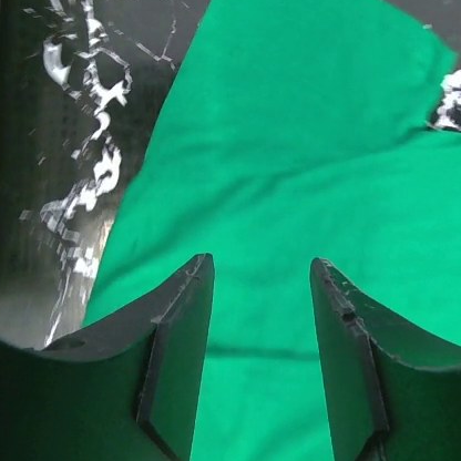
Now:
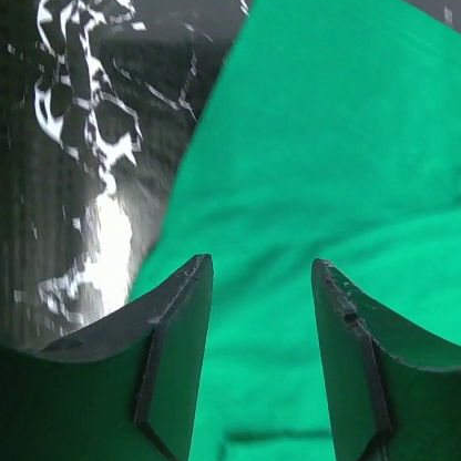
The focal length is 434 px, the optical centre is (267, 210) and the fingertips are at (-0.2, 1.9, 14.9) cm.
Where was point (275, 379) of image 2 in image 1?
[243, 298]
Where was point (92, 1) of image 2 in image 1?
out of view
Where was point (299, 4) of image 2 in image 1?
out of view
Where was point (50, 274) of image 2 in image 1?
[53, 197]
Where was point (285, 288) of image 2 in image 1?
[250, 213]
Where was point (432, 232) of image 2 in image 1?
[376, 170]
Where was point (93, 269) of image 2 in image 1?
[88, 193]
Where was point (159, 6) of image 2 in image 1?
out of view
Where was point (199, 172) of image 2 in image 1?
[177, 113]
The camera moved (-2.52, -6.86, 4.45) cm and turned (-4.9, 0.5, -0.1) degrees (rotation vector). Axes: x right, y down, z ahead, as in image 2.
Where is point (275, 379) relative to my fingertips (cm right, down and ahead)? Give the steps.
Same point in image 1: (243, 298)
Lens distortion: small
Corrected for the turn = (243, 298) rotated by (4.9, -0.5, 0.1) degrees = (239, 260)
Disparity in y = 260 - 379 = -119 px
Pixels from centre = 260 - 210 = 50 px
Depth = (focal length · move down - pixels from centre · move ahead) / disparity = (434 · (-6.86) - 50 · 4.45) / (-119) = (-2977.24 - 222.5) / (-119) = -3199.74 / (-119) = 26.9 cm
Right of the camera = (x - centre x) · depth / focal length = (275 - 267) · 26.9 / 434 = 0.5 cm
Down from the camera = (y - centre y) · depth / focal length = (379 - 210) · 26.9 / 434 = 10.5 cm
Offset = (right, down, depth) - fingertips = (0.5, 10.5, 26.9) - (-0.2, 1.9, 14.9) = (0.7, 8.6, 12.0) cm
Would closing now pinch that exact spot? no
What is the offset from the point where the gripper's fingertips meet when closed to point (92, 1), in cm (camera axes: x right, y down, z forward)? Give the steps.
Same point in image 1: out of view, so can't triangulate
Depth ≈ 21.3 cm
Right of the camera ≈ -8.7 cm
Down from the camera ≈ -10.4 cm
Offset = (right, down, depth) - fingertips = (-8.7, -10.4, 21.3) - (-0.2, 1.9, 14.9) = (-8.5, -12.3, 6.4) cm
Would closing now pinch that exact spot? no
